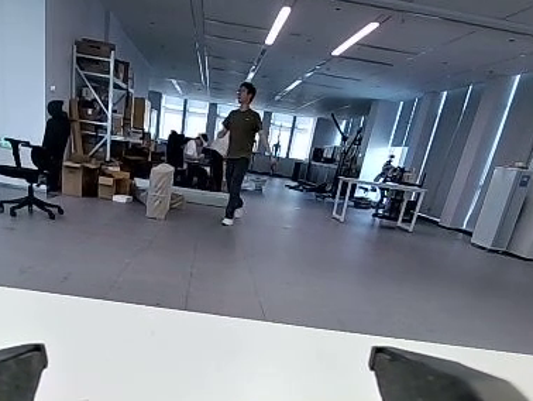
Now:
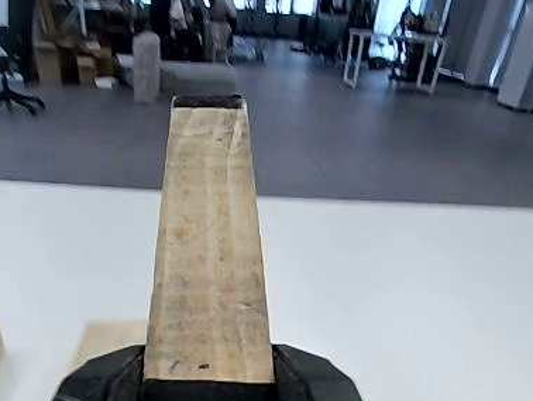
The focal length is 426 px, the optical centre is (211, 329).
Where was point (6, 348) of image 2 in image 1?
out of view
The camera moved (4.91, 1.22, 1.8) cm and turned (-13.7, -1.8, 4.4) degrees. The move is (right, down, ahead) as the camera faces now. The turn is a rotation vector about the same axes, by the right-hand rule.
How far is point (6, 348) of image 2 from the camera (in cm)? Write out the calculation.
In image 1: out of view, so can't triangulate
Depth ≈ 23.0 cm
